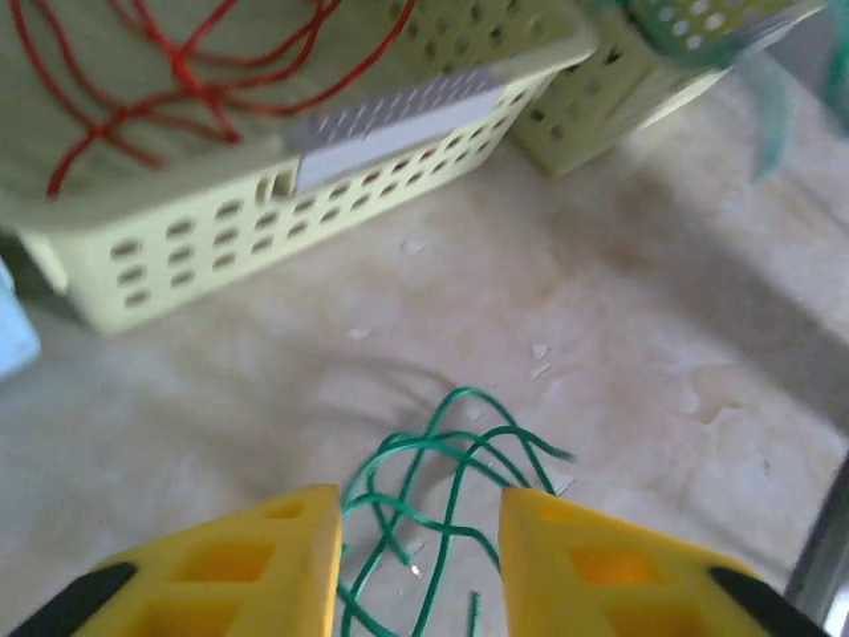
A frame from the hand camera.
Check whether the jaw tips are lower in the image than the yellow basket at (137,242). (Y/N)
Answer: Y
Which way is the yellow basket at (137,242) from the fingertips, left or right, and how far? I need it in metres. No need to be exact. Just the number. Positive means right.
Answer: -0.07
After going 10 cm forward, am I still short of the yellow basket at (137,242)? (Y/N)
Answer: N
